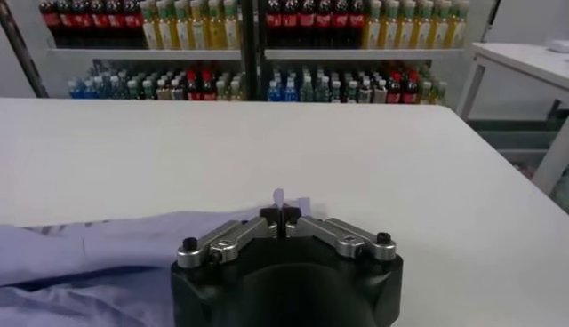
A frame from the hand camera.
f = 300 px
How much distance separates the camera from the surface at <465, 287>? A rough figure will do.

0.3m

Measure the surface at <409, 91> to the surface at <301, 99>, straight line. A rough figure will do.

0.5m

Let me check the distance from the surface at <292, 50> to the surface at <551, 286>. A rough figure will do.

1.2m

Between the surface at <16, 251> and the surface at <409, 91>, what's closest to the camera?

The surface at <16, 251>

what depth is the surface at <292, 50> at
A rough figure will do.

1.3m

